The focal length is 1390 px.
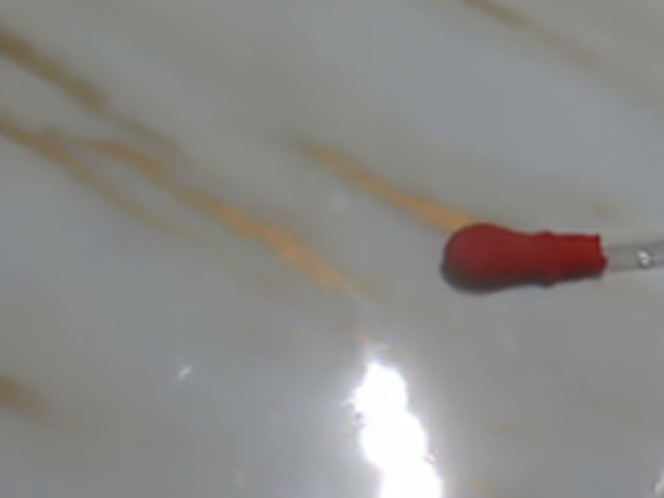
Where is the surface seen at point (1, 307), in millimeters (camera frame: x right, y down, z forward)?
(-72, 13, 333)

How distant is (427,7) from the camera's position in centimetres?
36.0

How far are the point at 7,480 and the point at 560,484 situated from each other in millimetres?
120

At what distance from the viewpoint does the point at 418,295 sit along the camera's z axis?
13.17 inches

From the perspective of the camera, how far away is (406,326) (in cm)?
33.2

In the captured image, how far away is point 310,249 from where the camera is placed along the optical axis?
1.109ft

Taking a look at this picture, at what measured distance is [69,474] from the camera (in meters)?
0.321

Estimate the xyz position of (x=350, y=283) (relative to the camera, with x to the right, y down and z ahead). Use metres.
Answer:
(0.004, 0.008, 0.335)

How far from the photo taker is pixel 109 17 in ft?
1.171

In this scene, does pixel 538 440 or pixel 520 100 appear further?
pixel 520 100

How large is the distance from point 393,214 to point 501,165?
0.030 metres

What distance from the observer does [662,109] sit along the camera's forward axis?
1.156ft

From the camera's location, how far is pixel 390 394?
327 millimetres

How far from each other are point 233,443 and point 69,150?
0.080 meters

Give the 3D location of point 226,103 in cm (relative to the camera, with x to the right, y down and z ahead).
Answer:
(-2.5, -3.5, 35.0)

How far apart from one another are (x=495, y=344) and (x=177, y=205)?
0.082 metres

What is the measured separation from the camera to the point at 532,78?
354 millimetres

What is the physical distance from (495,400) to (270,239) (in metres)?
0.065

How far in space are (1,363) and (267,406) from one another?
0.058 m
